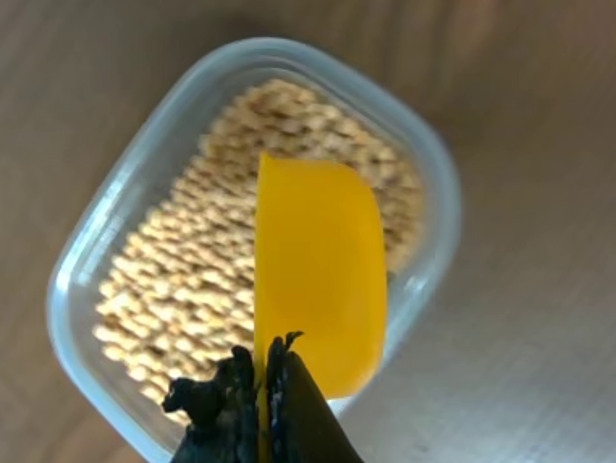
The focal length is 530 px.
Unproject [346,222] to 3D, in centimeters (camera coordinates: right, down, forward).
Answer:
(0.9, -0.2, 13.1)

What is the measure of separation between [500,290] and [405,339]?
0.153ft

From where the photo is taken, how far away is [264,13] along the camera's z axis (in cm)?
26.5

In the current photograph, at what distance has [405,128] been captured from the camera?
17.7cm

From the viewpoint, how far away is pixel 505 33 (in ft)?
0.791

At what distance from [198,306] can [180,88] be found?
0.088 meters

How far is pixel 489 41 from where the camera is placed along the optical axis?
24.3 centimetres

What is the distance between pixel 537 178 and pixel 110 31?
235 millimetres

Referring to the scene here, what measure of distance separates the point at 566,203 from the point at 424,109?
0.238ft

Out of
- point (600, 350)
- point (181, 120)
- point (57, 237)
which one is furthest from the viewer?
point (57, 237)

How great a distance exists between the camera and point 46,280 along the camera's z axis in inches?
11.44

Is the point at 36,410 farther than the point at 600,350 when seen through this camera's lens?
Yes

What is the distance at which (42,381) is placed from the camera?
28.9 centimetres

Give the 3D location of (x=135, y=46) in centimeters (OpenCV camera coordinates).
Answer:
(-9.7, -10.4, 28.1)

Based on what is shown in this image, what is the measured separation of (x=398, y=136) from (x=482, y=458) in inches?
5.89

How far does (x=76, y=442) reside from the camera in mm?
284

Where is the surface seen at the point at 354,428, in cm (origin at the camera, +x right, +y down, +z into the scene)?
(2.1, 9.2, 25.2)

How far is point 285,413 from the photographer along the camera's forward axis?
0.074 m

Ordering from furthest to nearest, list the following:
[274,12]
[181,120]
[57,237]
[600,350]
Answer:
1. [57,237]
2. [274,12]
3. [600,350]
4. [181,120]

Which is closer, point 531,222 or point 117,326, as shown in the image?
point 117,326

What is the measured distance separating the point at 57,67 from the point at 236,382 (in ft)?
0.899

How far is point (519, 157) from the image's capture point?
23.9 cm

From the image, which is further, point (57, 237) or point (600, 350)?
point (57, 237)
